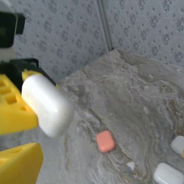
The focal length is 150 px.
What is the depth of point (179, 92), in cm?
50.4
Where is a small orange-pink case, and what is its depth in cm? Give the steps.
Pixel: (105, 140)
Opposite edges: (101, 132), (109, 151)
Size in pixels = √((109 − 101)² + (151 − 132)²) = 21 px
Real size ≈ 5.7 cm
Depth = focal length × real size / size in pixels = 150 × 5.7 / 21 = 40.7 cm
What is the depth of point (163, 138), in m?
0.393
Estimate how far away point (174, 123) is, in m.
0.421
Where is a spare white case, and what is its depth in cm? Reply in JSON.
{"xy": [167, 174], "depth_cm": 31.0}
